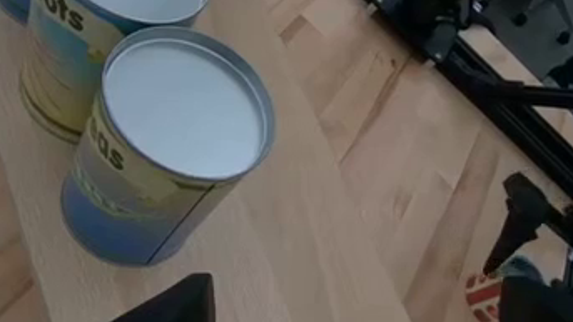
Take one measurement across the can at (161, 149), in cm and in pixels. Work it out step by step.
Real size ~ 6.1 cm
Endpoints: (86, 123), (241, 177)
Size in the image = sqrt((241 - 86)**2 + (177 - 123)**2) = 164 px
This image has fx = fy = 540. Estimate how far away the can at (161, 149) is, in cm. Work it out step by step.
Distance from the camera = focal length * real size / size in the image = 540 * 6.1 / 164 = 20.1 cm
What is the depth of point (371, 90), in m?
0.656
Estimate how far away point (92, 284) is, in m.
0.254
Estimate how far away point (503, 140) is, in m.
0.768
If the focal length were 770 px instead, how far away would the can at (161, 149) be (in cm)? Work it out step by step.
Distance from the camera = focal length * real size / size in the image = 770 * 6.1 / 164 = 28.6 cm
